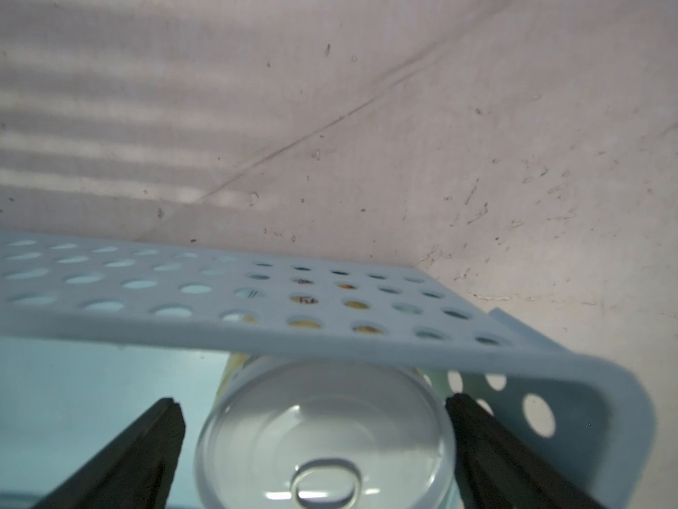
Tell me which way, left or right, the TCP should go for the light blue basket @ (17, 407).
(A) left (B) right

A

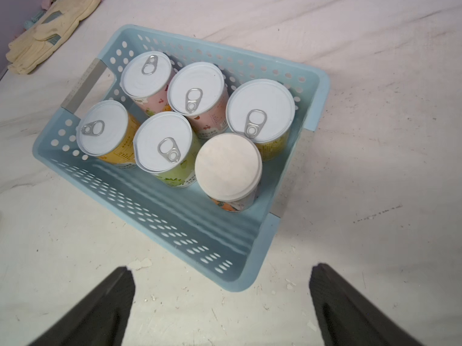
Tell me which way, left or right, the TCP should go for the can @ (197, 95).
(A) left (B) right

A

